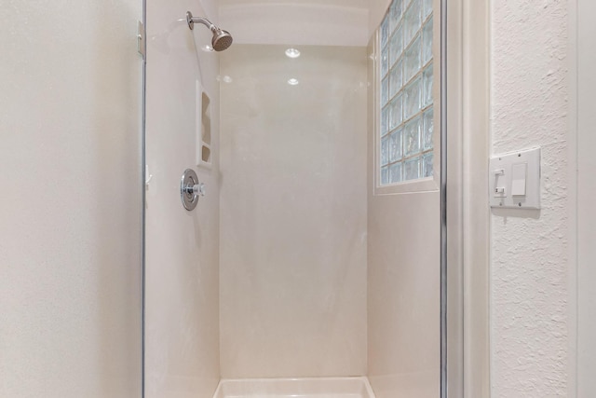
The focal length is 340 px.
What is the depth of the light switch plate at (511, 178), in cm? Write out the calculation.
Endpoints: (514, 152), (514, 208)
Real span: about 10.6 cm
Span in pixels = 208 - 152 = 56 px
Distance = focal length * real span / span in pixels = 340 * 10.6 / 56 = 64.4 cm
